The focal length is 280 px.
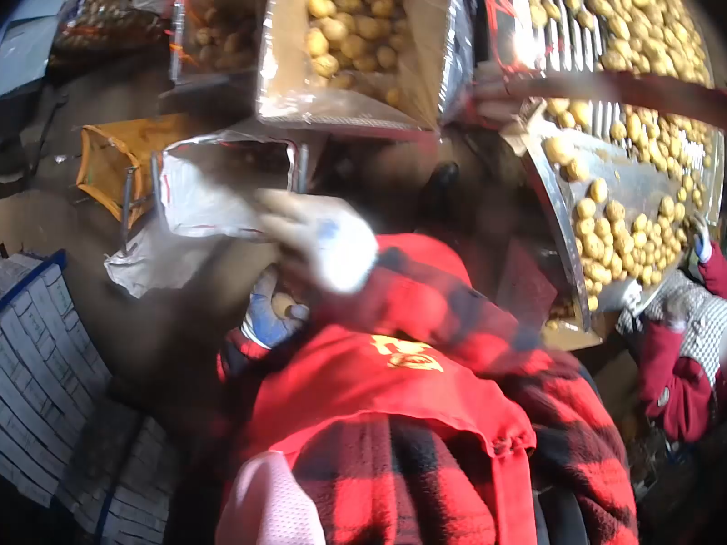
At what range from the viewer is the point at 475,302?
289 mm

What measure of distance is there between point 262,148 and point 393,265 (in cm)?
67.5

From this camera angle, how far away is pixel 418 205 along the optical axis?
43.16 inches

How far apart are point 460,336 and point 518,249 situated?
646mm

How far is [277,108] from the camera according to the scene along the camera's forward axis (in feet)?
1.082

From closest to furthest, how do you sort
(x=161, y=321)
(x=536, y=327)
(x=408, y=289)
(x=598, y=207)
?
(x=408, y=289), (x=598, y=207), (x=536, y=327), (x=161, y=321)

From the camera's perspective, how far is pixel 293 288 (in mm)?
375

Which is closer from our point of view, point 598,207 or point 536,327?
point 598,207

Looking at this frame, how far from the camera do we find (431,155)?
3.327ft

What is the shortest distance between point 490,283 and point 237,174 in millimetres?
1011

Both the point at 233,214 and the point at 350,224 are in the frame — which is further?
the point at 233,214

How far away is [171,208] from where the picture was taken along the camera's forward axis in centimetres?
45.8

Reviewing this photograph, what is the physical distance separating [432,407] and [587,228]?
479 mm

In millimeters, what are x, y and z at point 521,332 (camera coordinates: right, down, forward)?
(471, 179, 724)

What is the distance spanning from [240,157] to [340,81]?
0.374 meters

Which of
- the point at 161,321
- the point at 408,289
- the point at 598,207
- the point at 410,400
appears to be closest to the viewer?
the point at 410,400

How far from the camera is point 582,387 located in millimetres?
181

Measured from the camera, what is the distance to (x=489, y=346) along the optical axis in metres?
0.258

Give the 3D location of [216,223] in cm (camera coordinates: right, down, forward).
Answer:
(-31.7, -10.6, 53.6)

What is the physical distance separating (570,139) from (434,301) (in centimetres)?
39.2

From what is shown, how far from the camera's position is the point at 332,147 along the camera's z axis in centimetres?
103.1

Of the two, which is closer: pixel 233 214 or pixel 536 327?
pixel 233 214

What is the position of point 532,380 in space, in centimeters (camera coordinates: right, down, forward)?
(16.3, 10.4, 21.8)
